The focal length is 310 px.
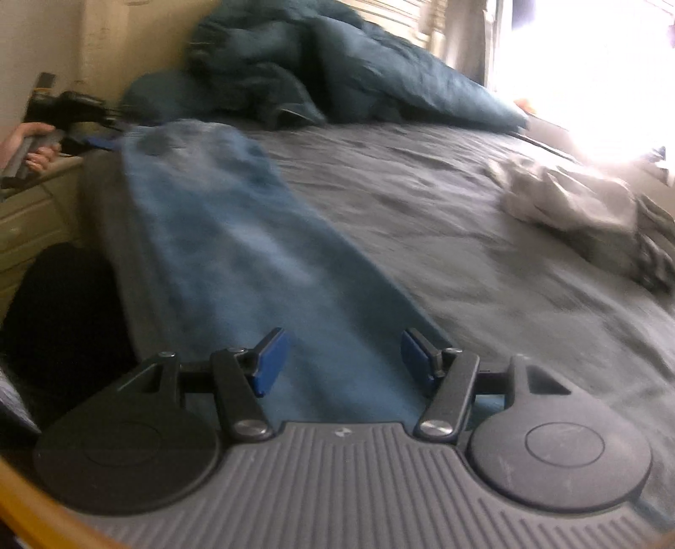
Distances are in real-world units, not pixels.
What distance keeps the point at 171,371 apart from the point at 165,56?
3.434 ft

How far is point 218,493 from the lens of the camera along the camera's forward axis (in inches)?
1.55

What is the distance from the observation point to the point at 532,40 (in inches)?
65.21

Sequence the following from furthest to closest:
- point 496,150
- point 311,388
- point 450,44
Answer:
point 450,44 > point 496,150 > point 311,388

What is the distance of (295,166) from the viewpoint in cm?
45.2

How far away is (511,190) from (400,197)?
178 millimetres

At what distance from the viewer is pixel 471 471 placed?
4.6 cm

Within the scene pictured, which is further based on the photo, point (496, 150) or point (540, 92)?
point (540, 92)

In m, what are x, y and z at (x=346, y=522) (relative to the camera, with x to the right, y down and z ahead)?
(0.001, 0.039, 0.037)

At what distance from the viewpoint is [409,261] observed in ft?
0.908

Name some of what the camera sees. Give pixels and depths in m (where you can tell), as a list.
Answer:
- cream bedside cabinet (30,228)
- rumpled teal duvet (321,80): 0.705 m
- grey bed (422,220): 0.349 m

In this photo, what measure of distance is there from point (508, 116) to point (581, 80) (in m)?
1.484

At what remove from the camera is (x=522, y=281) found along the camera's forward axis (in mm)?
272

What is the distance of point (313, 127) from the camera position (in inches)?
27.24

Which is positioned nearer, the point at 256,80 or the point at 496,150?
the point at 256,80

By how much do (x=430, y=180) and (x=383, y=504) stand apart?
486mm

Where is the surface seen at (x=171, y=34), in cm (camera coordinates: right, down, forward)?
(-52.9, -72.0, 67.2)

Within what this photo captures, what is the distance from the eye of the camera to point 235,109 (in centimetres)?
64.6
